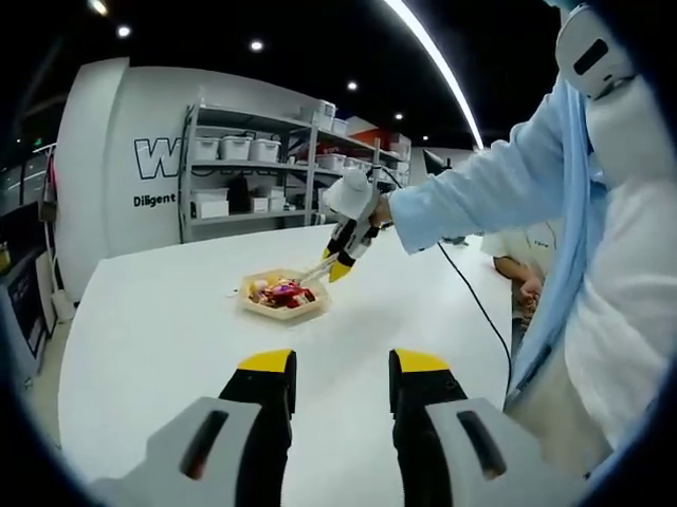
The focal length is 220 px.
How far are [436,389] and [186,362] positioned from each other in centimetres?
35.9

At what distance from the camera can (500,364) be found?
0.294 metres

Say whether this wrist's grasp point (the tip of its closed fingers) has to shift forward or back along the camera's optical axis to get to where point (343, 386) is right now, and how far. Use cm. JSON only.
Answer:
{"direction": "forward", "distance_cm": 15.0}

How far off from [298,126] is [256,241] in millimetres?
2182

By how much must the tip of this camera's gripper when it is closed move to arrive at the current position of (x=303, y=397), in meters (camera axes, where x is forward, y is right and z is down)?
(0.122, -0.050, 0.141)

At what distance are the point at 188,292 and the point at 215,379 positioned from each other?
31.8cm

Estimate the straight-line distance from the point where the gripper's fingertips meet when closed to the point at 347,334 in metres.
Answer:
0.291

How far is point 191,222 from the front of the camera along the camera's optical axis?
1721mm

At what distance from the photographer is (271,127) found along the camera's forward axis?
247.3 cm

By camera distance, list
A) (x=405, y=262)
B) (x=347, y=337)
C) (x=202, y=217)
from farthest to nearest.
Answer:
(x=202, y=217) > (x=405, y=262) > (x=347, y=337)

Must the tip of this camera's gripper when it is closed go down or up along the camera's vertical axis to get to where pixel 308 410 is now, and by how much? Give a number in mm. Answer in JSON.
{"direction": "down", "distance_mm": 148}

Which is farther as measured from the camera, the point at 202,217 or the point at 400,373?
the point at 202,217

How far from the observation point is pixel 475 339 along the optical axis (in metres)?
0.379

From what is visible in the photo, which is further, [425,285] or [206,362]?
[425,285]

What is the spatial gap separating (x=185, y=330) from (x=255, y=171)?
2779 mm

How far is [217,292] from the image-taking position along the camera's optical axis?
49.2 cm

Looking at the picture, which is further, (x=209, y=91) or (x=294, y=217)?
(x=294, y=217)

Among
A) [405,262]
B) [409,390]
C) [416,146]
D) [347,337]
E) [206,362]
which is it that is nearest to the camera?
[409,390]

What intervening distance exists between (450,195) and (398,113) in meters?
4.870

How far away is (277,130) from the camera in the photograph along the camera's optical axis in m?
2.640

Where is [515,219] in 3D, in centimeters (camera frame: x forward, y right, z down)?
(29.4, 29.4, -5.7)

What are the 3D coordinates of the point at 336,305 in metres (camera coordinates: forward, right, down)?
(0.502, -0.014, 0.122)

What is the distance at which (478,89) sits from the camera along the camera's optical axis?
2.263 meters

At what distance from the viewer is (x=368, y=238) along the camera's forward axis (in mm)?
385

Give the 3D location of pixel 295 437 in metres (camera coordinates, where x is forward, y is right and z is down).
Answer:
(0.184, -0.053, 0.210)

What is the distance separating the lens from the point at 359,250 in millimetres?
384

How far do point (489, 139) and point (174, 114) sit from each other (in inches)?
239.13
